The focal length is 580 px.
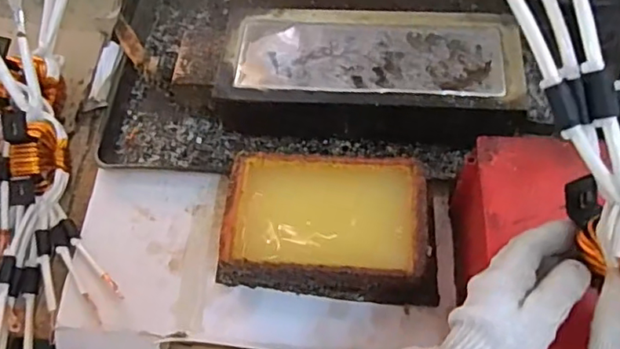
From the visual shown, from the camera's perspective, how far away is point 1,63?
26.35 inches

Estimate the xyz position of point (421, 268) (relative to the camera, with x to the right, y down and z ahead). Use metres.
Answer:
(0.106, 0.089, 0.550)

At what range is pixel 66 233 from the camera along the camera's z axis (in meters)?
0.66

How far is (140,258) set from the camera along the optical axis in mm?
637

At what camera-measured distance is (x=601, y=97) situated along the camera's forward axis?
0.38m

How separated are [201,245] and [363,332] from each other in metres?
0.20

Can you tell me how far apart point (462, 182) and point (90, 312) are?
1.327 ft

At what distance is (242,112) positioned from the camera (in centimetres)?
70.2

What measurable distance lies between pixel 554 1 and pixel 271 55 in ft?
1.16

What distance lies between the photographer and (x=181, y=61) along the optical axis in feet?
2.25

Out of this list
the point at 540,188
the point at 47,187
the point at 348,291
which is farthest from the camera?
the point at 47,187

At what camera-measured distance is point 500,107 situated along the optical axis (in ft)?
2.01

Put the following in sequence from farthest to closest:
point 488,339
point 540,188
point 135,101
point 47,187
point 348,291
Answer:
1. point 135,101
2. point 47,187
3. point 348,291
4. point 540,188
5. point 488,339

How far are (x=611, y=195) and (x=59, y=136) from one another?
586 millimetres

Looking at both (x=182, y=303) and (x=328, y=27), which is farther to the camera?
(x=328, y=27)

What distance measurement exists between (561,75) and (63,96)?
0.62 meters

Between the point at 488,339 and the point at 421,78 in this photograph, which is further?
the point at 421,78

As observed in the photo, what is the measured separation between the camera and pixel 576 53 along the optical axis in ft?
1.25

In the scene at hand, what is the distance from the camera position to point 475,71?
2.105 ft

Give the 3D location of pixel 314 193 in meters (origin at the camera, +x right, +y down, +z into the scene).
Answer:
(0.005, 0.020, 0.612)

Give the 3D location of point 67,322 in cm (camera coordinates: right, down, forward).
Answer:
(-25.2, 15.4, 60.5)

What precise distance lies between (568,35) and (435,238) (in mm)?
296
